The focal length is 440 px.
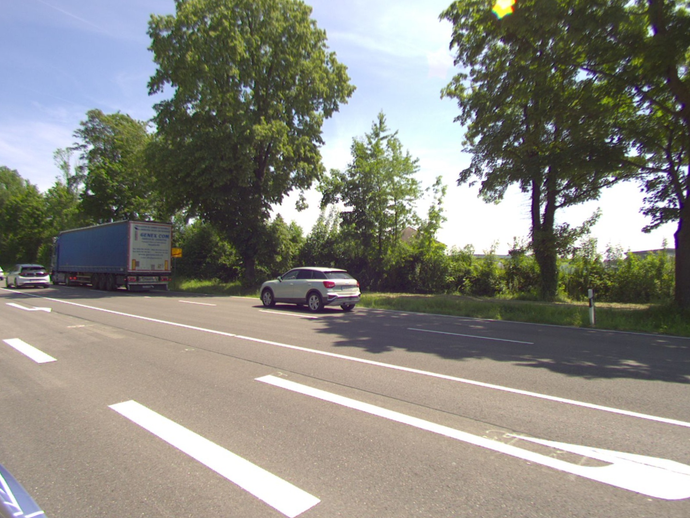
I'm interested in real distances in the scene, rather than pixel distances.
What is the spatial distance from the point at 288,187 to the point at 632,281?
62.3 feet

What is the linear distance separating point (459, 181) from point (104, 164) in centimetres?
4066

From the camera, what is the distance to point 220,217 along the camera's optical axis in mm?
27080

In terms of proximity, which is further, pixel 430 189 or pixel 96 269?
pixel 96 269

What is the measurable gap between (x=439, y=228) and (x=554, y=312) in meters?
11.3

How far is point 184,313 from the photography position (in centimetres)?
1408

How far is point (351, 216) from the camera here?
26944 millimetres

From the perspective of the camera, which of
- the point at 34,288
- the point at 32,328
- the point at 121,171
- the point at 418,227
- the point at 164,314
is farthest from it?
the point at 121,171

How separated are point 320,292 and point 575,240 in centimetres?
1339

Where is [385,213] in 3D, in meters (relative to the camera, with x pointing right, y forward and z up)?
(2.34, 25.39, 2.58)

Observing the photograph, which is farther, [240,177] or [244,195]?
[244,195]

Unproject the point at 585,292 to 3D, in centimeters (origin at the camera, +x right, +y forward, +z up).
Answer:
(1334, 2414, -180)

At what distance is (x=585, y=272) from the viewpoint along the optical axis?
2426 centimetres

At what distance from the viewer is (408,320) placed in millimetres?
12820

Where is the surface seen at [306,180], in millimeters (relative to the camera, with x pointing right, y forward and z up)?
(-2243, 25524, 4486)

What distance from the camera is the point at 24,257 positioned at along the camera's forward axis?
7821cm

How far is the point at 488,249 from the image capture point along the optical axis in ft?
91.1

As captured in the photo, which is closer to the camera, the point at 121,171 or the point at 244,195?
the point at 244,195

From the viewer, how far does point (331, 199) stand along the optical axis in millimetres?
27236

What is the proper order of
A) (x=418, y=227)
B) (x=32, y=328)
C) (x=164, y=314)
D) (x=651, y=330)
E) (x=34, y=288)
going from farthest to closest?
1. (x=34, y=288)
2. (x=418, y=227)
3. (x=164, y=314)
4. (x=651, y=330)
5. (x=32, y=328)

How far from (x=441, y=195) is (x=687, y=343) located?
54.2ft

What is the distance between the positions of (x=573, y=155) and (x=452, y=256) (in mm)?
12870

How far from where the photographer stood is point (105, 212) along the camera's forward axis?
46.1m
